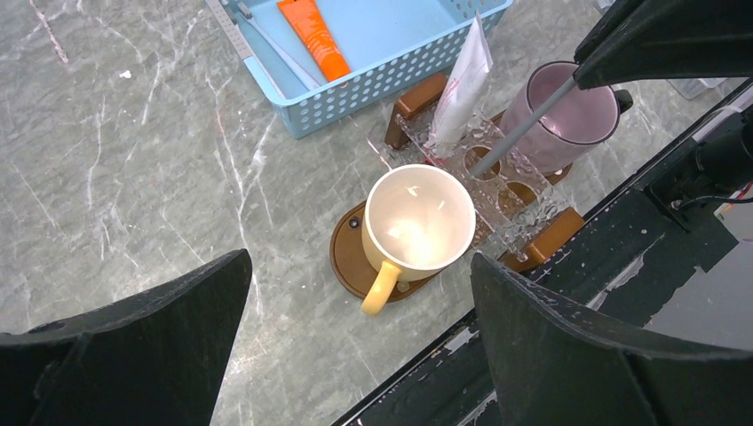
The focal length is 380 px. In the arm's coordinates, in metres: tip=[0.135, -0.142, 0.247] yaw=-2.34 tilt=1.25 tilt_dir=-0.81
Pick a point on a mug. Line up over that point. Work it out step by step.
Mug: at (419, 216)
Where the gripper would land: (335, 318)
Offset right in the picture ≈ 0.070 m
Offset up in the picture ≈ 0.086 m
Picture right, in the arm's axes = (cos(yaw), sin(yaw)) = (cos(-2.34), sin(-2.34)) = (-0.696, -0.718)
Picture up, in the arm's axes = (-sin(yaw), cos(yaw)) = (0.718, -0.696)
Move = offset right × picture right + offset up × picture up = 0.070 × (-0.696, -0.718) + 0.086 × (0.718, -0.696) = (0.013, -0.110) m
New position = tip + move = (0.135, -0.142) + (0.013, -0.110) = (0.148, -0.252) m
Distance to move = √(0.013² + (-0.110)²) = 0.111 m
Already lined up (within 0.02 m)? 0.111 ≥ 0.02, so no
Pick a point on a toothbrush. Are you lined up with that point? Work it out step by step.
Toothbrush: at (305, 74)
Where the gripper would land: (335, 318)
Offset right in the picture ≈ -0.050 m
Offset up in the picture ≈ 0.272 m
Picture right, in the arm's axes = (cos(yaw), sin(yaw)) = (cos(-2.34), sin(-2.34)) = (-0.696, -0.718)
Picture up, in the arm's axes = (-sin(yaw), cos(yaw)) = (0.718, -0.696)
Move = offset right × picture right + offset up × picture up = -0.050 × (-0.696, -0.718) + 0.272 × (0.718, -0.696) = (0.230, -0.153) m
New position = tip + move = (0.135, -0.142) + (0.230, -0.153) = (0.365, -0.295) m
Distance to move = √(0.230² + (-0.153)²) = 0.276 m
Lined up (within 0.02 m)? 0.276 ≥ 0.02, so no
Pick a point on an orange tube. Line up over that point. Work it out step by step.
Orange tube: at (306, 19)
Where the gripper would land: (335, 318)
Offset right in the picture ≈ -0.053 m
Offset up in the picture ≈ 0.339 m
Picture right, in the arm's axes = (cos(yaw), sin(yaw)) = (cos(-2.34), sin(-2.34)) = (-0.696, -0.718)
Picture up, in the arm's axes = (-sin(yaw), cos(yaw)) = (0.718, -0.696)
Move = offset right × picture right + offset up × picture up = -0.053 × (-0.696, -0.718) + 0.339 × (0.718, -0.696) = (0.280, -0.198) m
New position = tip + move = (0.135, -0.142) + (0.280, -0.198) = (0.415, -0.340) m
Distance to move = √(0.280² + (-0.198)²) = 0.343 m
Already lined up (within 0.02 m)? 0.343 ≥ 0.02, so no
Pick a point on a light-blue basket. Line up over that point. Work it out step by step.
Light-blue basket: at (399, 37)
Where the gripper would land: (335, 318)
Offset right in the picture ≈ 0.063 m
Offset up in the picture ≈ 0.346 m
Picture right, in the arm's axes = (cos(yaw), sin(yaw)) = (cos(-2.34), sin(-2.34)) = (-0.696, -0.718)
Picture up, in the arm's axes = (-sin(yaw), cos(yaw)) = (0.718, -0.696)
Move = offset right × picture right + offset up × picture up = 0.063 × (-0.696, -0.718) + 0.346 × (0.718, -0.696) = (0.205, -0.286) m
New position = tip + move = (0.135, -0.142) + (0.205, -0.286) = (0.340, -0.428) m
Distance to move = √(0.205² + (-0.286)²) = 0.352 m
Already lined up (within 0.02 m)? 0.352 ≥ 0.02, so no
